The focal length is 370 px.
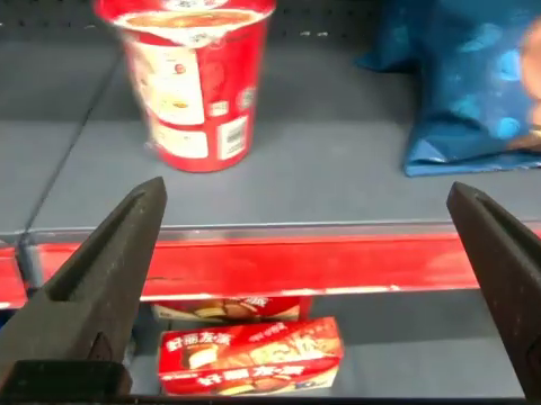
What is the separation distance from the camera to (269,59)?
38.1cm

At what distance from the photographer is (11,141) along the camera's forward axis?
0.289 metres

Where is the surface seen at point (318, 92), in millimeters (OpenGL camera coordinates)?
(44, 100, -331)

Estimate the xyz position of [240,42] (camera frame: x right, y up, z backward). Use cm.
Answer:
(-1.6, 8.6, -19.6)

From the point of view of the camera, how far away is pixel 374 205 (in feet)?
0.759

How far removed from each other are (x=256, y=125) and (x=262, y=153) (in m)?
0.037

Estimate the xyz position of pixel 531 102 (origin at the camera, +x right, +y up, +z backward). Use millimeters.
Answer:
(163, 62, -219)

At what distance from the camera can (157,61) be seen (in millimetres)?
190

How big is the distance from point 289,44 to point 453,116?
23.1 cm

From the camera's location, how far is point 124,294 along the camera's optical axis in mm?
92

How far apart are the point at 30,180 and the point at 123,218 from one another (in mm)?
197

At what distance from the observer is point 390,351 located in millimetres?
533

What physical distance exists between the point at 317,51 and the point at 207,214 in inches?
10.02

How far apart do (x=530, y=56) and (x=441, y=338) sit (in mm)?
458

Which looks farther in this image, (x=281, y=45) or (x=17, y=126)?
(x=281, y=45)

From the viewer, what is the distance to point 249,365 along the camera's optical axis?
430 mm

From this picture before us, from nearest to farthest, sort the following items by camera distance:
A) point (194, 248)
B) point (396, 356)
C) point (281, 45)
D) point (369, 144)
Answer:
point (194, 248) < point (369, 144) < point (281, 45) < point (396, 356)

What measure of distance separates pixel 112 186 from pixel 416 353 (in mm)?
490

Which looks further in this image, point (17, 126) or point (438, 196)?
point (17, 126)

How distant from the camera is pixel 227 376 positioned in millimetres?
436

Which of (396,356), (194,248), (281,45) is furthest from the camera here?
(396,356)

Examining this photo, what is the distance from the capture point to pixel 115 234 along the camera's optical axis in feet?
0.320

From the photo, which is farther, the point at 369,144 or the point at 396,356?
the point at 396,356
